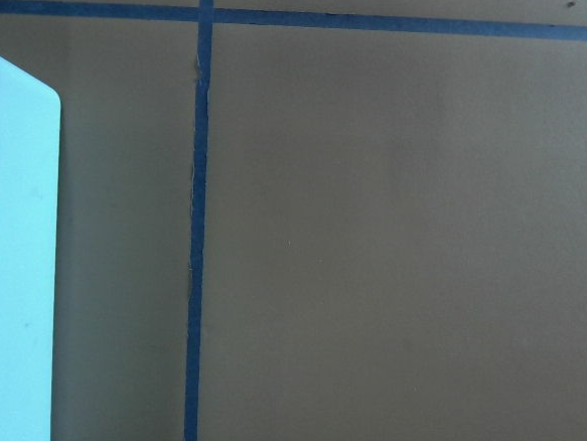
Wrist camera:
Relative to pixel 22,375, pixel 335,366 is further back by six centimetres.
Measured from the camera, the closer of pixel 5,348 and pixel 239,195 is pixel 5,348.
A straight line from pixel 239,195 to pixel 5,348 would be seventeen centimetres long.
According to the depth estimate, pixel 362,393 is thirty-six centimetres from the camera.
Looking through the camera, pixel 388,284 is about thirty-five centimetres away.
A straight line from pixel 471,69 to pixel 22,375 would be thirty-seven centimetres long.
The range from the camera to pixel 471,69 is thirty-four centimetres.
